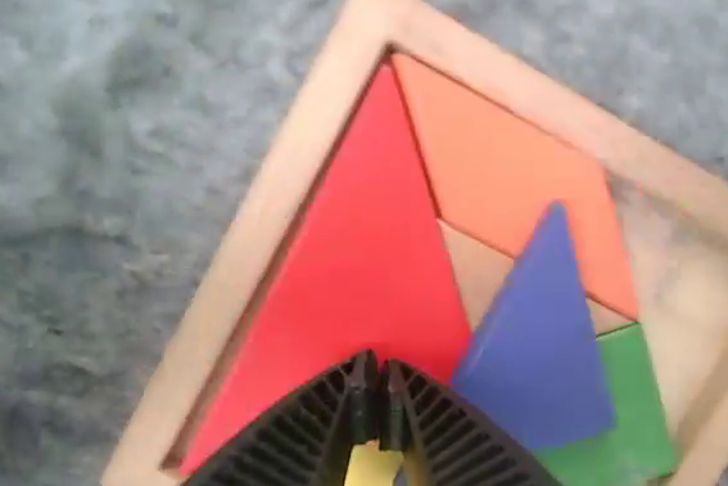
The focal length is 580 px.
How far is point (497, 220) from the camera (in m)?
0.12
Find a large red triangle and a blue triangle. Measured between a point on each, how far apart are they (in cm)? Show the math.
Large red triangle: pixel (364, 280), depth ~ 12.6 cm
Blue triangle: pixel (532, 369), depth ~ 12.5 cm
Difference in the image plane ~ 4.1 cm
Depth difference = 12.6 - 12.5 = 0.1 cm
Distance = sqrt(difference in the image plane**2 + depth difference**2) = sqrt(4.1**2 + 0.1**2) = 4.1 cm
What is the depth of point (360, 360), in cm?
12.1
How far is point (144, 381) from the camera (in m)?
0.13
